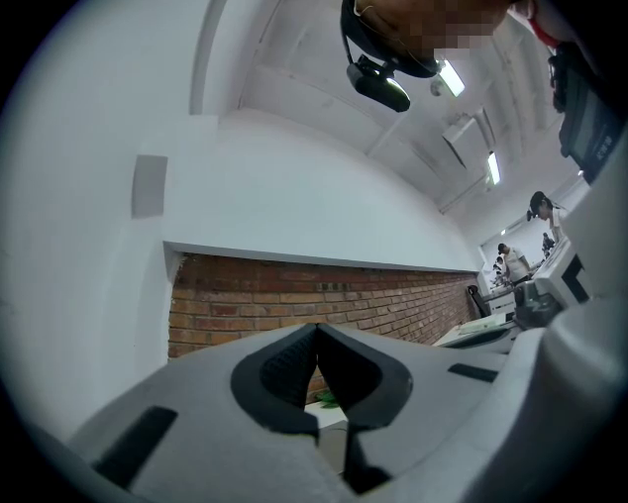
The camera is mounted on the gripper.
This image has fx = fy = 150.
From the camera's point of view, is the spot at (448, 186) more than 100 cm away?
yes
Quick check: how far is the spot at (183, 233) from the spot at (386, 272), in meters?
1.279 m
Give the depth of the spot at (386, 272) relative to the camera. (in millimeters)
1108 mm
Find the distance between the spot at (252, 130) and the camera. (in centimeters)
99.0 cm
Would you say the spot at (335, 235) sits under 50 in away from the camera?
yes
